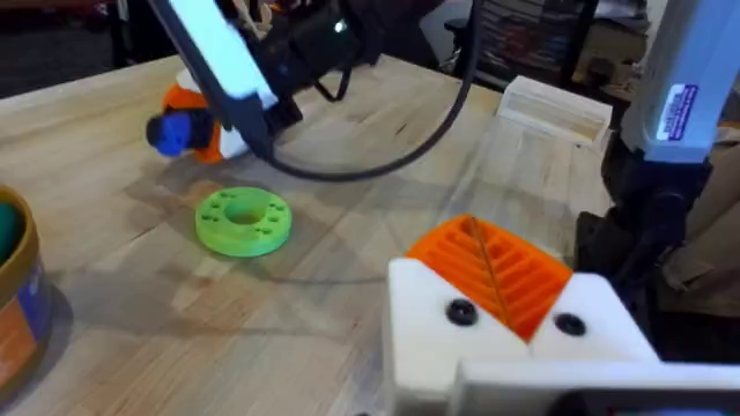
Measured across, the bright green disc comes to 9 centimetres.
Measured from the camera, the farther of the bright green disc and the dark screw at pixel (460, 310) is the bright green disc.
